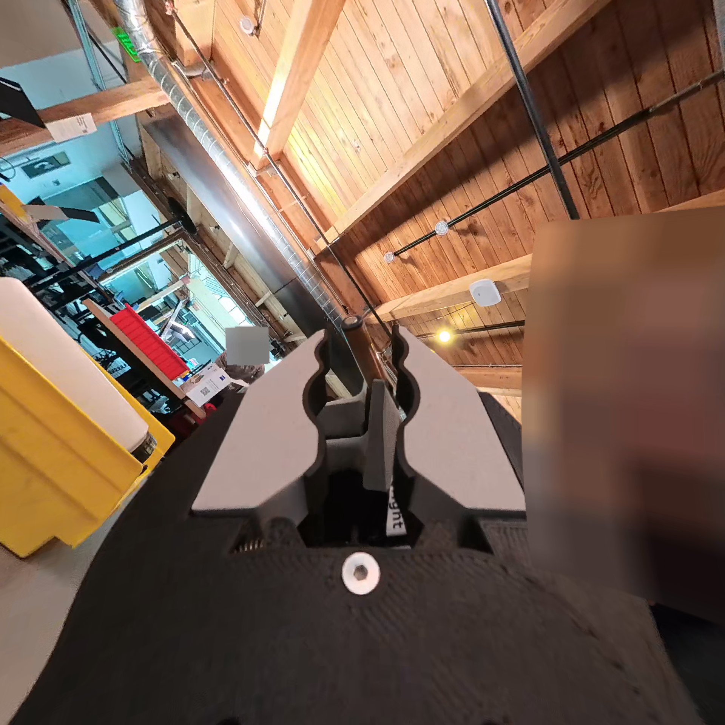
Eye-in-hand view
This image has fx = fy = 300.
How much distance separates the camera from the spot at pixel (668,182)? Answer: 1.8 meters
Please report how much more distance separates the camera from the spot at pixel (590,198) than from the spot at pixel (171,470). Answer: 2.0 meters
Determine the distance from the spot at pixel (488,179) to the spot at pixel (590,198). Answer: 0.8 meters
Work out how much farther the spot at pixel (128,328) lies from the camera than the spot at pixel (297,572) does. Answer: 1.4 meters
What's the length of the vector from the spot at pixel (128,328) to the spot at pixel (461,533)? Answer: 1.8 meters
distance camera the spot at pixel (488,179) Answer: 2.5 meters
